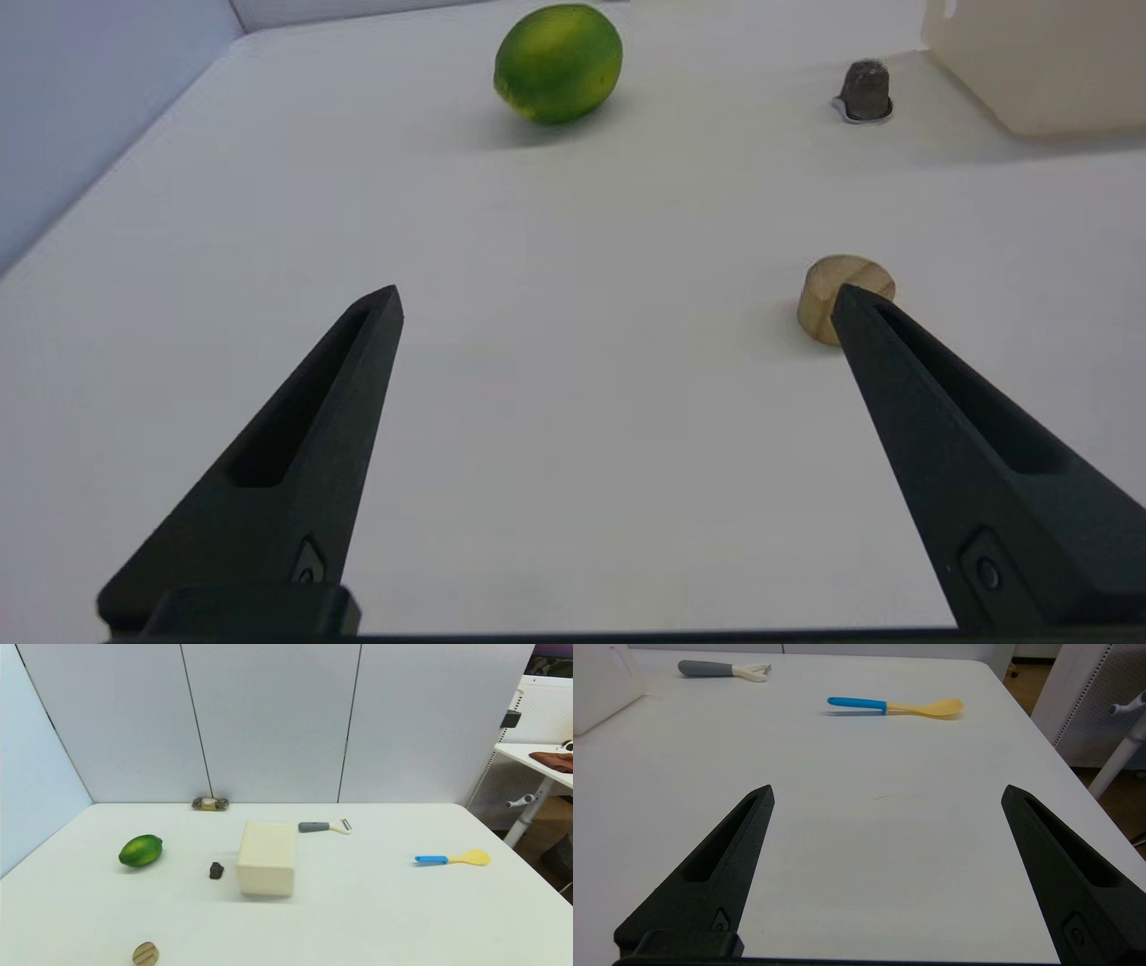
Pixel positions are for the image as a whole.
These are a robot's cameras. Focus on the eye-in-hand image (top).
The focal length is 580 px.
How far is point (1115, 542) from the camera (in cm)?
6.5
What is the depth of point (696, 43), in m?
0.44
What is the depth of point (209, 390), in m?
0.24
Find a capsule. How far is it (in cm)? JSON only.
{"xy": [865, 91], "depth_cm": 32.8}
